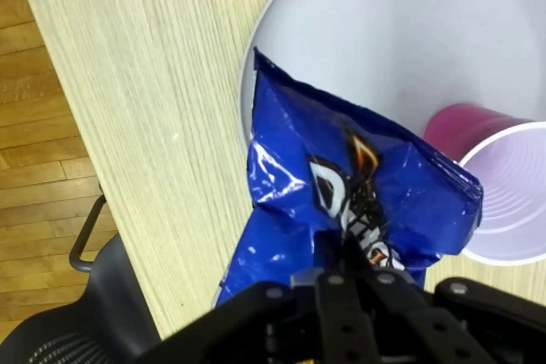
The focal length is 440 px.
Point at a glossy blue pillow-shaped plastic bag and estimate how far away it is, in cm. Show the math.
Location: (352, 180)
Edge pixels: (248, 179), (480, 217)
Size in the image = √((480 − 248)² + (217 − 179)²) = 235 px
Physical size ≈ 8.5 cm
Distance from the camera = focal length × physical size ÷ size in the image = 440 × 8.5 ÷ 235 = 15.9 cm
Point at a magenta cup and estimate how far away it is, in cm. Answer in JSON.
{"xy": [537, 162], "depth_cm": 28.4}
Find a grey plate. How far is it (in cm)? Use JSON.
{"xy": [411, 56], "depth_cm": 34.4}
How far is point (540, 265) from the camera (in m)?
0.406
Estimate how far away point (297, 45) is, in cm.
35.0
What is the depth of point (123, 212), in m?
0.443
